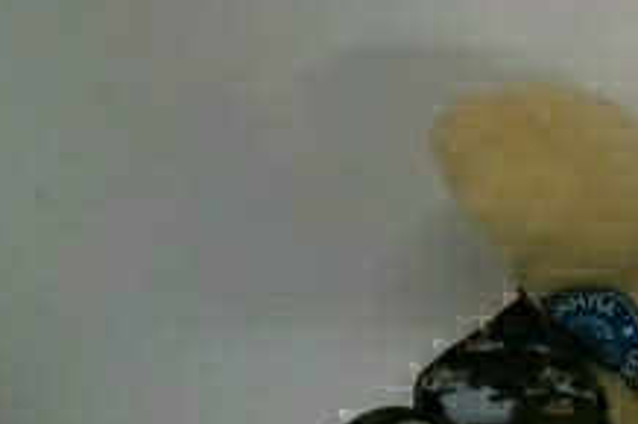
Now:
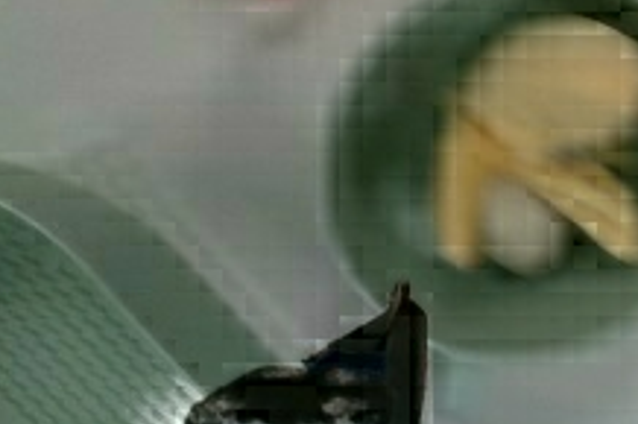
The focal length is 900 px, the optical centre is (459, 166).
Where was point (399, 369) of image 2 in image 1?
on the gripper
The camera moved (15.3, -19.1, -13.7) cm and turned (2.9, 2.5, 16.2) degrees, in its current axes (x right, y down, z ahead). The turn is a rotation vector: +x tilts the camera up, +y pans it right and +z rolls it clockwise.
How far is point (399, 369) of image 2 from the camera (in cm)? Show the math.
Match in image 1: it moves with the camera, so can't triangulate
Depth by eye ≈ 12.6 cm
